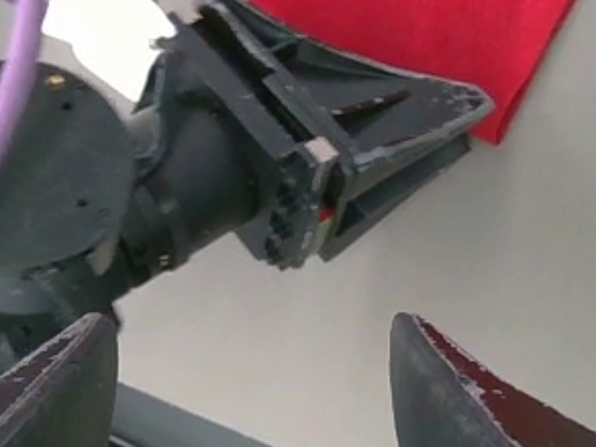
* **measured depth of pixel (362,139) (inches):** 11.7
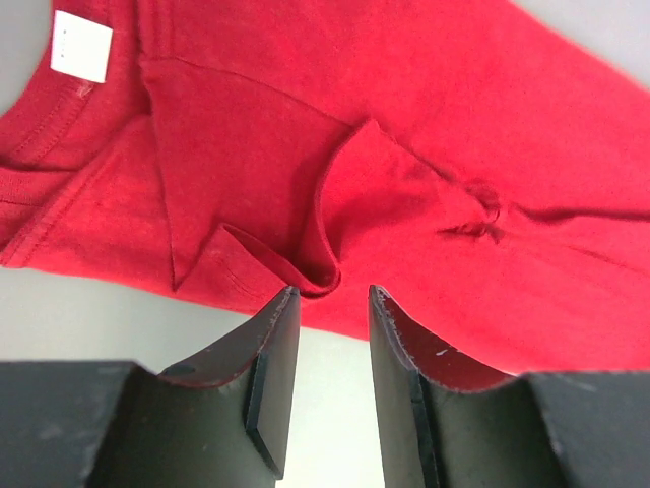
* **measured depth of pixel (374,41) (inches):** 8.5
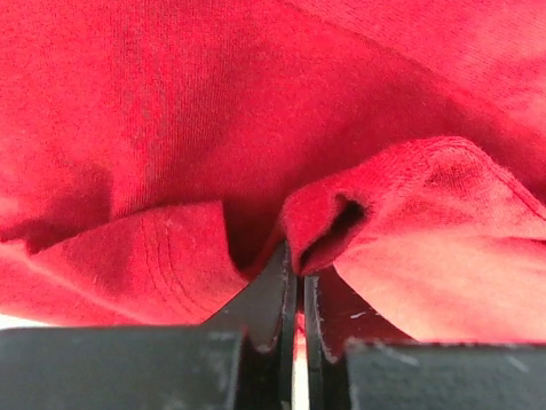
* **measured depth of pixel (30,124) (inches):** 5.0
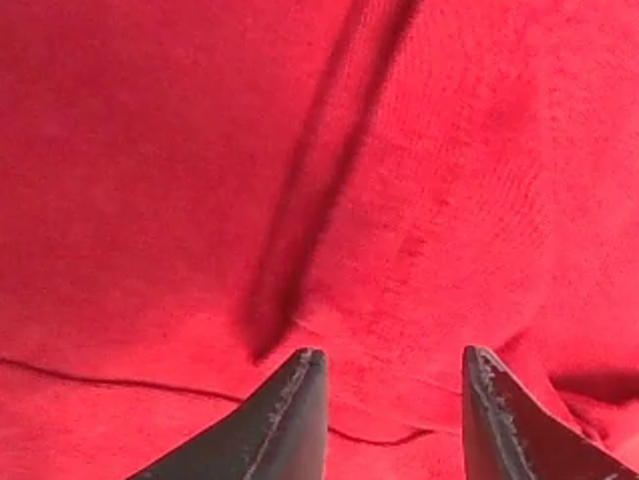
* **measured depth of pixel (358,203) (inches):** 6.8
